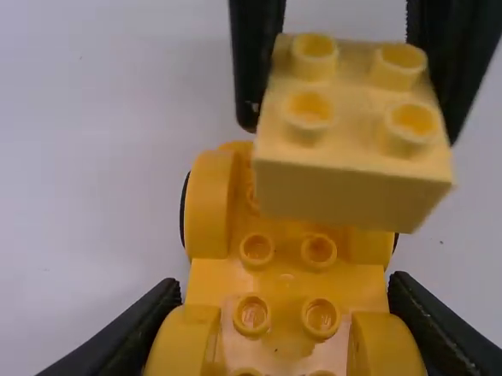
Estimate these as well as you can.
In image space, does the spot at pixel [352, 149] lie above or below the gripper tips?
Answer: above
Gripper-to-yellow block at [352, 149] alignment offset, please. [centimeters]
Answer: 1.1 centimetres right and 5.2 centimetres up
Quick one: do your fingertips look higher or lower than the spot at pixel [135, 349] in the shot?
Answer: higher
